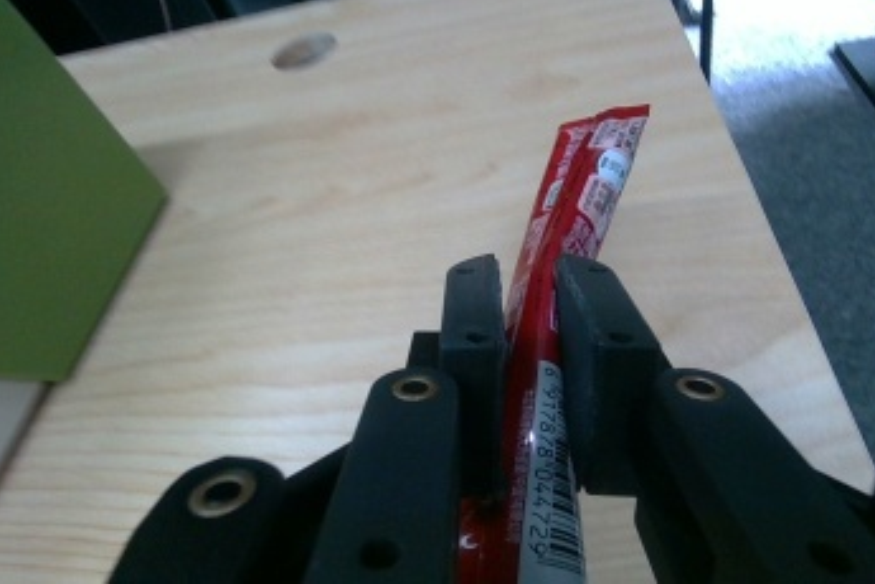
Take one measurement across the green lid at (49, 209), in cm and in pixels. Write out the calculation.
Physical size ≈ 14.5 cm
Edge pixels: (49, 52), (49, 382)
Size in the image = 382 − 52 = 330 px
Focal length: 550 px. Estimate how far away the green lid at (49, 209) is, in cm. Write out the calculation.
Depth = focal length × physical size / size in the image = 550 × 14.5 / 330 = 24.2 cm
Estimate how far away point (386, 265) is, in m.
0.240
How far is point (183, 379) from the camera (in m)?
0.224
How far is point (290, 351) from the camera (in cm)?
22.1
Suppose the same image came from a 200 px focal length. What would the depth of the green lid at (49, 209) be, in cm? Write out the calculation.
Depth = focal length × physical size / size in the image = 200 × 14.5 / 330 = 8.8 cm
